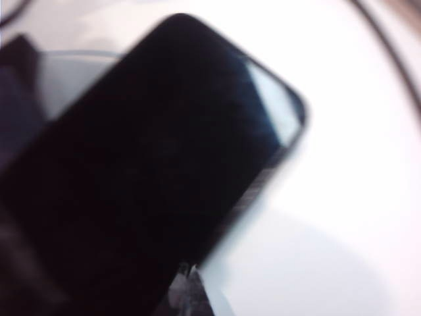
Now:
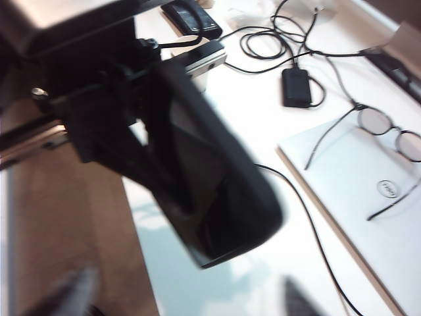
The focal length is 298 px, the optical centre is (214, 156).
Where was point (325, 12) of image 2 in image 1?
out of view
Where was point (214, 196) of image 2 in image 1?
moved
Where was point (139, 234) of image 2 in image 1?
out of view
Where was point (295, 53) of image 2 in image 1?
out of view
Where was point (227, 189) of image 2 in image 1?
moved
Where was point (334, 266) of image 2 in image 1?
out of view
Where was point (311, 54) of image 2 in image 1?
out of view
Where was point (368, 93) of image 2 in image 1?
out of view
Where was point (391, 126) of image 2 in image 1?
out of view
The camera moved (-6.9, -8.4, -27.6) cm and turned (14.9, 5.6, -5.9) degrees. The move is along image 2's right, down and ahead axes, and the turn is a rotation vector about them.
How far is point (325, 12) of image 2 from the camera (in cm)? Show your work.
Same point in image 1: out of view, so can't triangulate
Estimated depth ≈ 77.7 cm
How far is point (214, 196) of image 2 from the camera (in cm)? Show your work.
Same point in image 1: it moved, so can't triangulate
Estimated depth ≈ 13.8 cm
